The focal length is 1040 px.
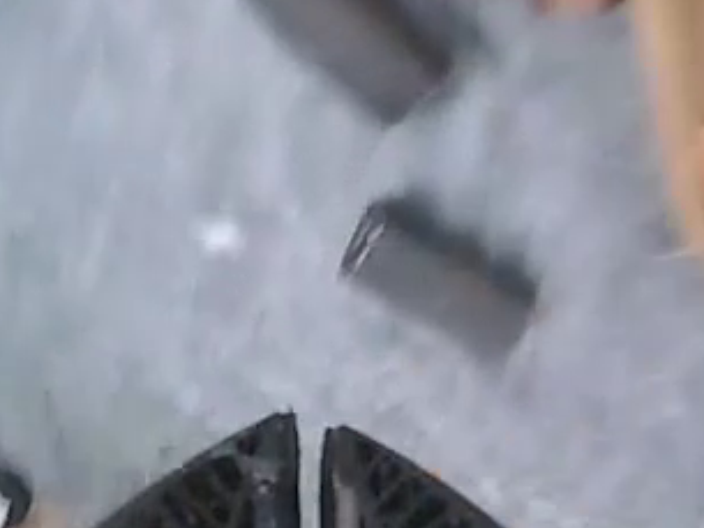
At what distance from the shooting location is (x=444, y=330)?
0.205 m

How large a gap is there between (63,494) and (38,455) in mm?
11

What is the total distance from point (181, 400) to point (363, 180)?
2.57 inches

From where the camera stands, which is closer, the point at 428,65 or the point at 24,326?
the point at 428,65

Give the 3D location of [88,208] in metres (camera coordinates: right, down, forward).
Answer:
(-0.051, -0.011, 0.204)

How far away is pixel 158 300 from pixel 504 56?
0.085 meters

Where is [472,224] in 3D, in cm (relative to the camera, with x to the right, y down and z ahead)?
(2.3, -0.7, 19.4)

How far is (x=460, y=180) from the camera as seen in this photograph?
19.1 cm

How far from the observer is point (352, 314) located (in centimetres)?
20.6

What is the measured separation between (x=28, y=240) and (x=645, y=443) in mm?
131

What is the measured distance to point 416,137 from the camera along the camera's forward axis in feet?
0.620

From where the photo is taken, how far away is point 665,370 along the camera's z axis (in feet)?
0.664

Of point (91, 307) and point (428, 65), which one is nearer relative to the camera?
point (428, 65)

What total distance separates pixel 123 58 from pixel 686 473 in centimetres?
13.8

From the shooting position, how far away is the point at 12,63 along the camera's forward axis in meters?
0.195

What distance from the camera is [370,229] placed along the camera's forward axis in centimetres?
19.8

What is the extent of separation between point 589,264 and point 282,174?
60 millimetres

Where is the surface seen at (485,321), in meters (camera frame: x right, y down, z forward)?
(0.026, 0.011, 0.203)

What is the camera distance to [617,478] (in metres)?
0.215

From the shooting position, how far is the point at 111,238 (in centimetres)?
20.7
